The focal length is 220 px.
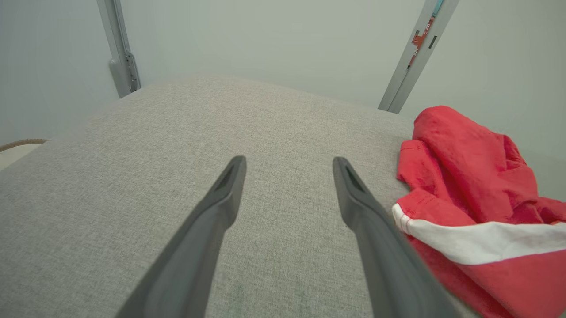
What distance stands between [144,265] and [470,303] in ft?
0.864

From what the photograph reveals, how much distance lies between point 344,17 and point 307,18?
10.5cm

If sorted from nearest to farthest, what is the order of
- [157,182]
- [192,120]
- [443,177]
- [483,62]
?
[157,182] → [443,177] → [192,120] → [483,62]

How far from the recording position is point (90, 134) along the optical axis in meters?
0.263

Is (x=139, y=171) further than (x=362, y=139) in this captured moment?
No

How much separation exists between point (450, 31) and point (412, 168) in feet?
1.842

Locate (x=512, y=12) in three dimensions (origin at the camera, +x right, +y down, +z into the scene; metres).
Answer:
(0.597, -0.362, 0.518)

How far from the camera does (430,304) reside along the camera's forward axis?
4.9cm

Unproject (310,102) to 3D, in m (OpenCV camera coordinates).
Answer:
(0.052, -0.092, 0.408)

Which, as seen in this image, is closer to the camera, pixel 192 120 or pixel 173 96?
pixel 192 120

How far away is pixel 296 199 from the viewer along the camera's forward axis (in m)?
0.221

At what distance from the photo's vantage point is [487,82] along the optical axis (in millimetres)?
621

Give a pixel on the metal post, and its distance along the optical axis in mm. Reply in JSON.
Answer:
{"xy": [418, 60], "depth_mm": 633}

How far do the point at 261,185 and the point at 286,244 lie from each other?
68 millimetres

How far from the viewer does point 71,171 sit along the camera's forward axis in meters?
0.213

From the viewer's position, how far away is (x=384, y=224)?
0.069m

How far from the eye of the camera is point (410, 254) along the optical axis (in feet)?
0.197

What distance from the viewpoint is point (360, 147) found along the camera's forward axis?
0.305 meters
